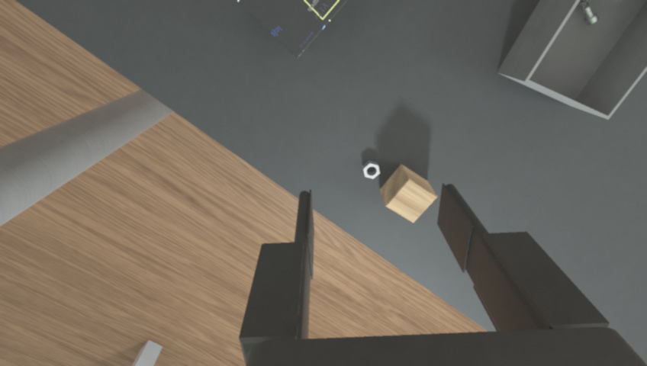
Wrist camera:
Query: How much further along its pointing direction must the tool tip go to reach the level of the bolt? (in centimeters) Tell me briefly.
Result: Roughly 18.4 centimetres ahead of the tips.
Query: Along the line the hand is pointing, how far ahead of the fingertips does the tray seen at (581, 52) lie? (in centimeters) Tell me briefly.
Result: 19.0 centimetres or so.
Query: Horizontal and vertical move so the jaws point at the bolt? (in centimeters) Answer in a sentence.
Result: Shift it 20.3 centimetres to the right and 8.1 centimetres up.
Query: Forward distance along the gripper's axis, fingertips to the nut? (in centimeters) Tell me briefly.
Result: Looks like 18.5 centimetres.
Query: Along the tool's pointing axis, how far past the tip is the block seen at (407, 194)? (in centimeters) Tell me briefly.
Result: 15.2 centimetres or so.
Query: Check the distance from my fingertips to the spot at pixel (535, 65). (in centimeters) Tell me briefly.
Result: My estimate: 21.0 centimetres.
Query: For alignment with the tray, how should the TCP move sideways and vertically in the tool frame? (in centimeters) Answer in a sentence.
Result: Shift it 21.4 centimetres to the right and 4.7 centimetres up.
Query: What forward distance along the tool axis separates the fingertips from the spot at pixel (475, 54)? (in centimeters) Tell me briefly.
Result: Close to 19.3 centimetres.
